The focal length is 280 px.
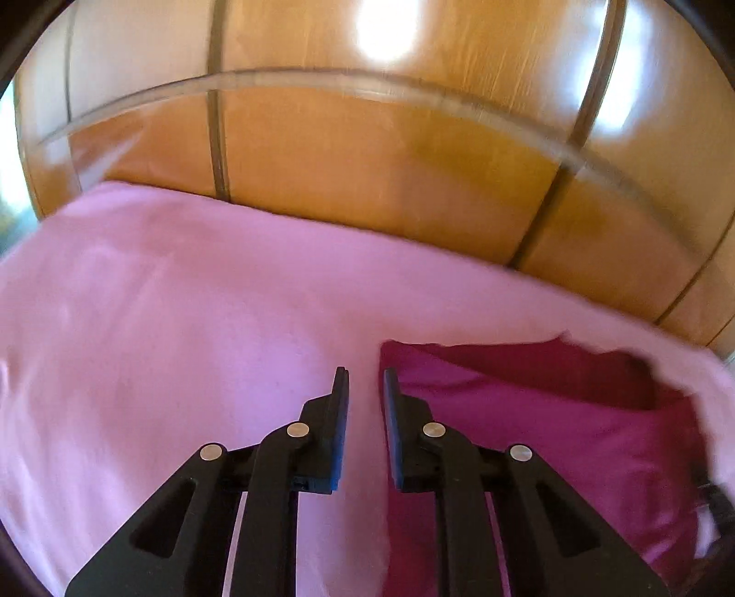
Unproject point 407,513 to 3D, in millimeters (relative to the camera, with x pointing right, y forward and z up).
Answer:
(21, 119, -111)

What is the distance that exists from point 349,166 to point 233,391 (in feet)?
0.792

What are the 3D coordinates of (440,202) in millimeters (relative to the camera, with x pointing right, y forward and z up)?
(80, 293, 113)

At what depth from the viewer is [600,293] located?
1.081 feet

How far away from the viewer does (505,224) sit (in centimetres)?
29.5

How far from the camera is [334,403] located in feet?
0.308

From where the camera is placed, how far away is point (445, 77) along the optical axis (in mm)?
186

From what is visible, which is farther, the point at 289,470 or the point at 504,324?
the point at 504,324

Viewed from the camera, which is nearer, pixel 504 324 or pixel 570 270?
pixel 504 324

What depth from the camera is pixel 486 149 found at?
236mm

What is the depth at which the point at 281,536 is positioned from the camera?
0.135 feet

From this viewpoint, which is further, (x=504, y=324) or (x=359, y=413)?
(x=504, y=324)

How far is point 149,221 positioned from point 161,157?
0.324ft

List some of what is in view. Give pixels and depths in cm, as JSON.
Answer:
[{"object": "garment", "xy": [551, 436], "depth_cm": 13.6}, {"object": "bedsheet", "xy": [184, 322], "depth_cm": 17.8}]

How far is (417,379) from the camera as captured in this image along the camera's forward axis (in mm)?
165

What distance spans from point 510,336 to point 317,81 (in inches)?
11.62

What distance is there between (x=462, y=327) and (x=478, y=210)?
148 millimetres

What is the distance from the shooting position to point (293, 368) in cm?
17.4
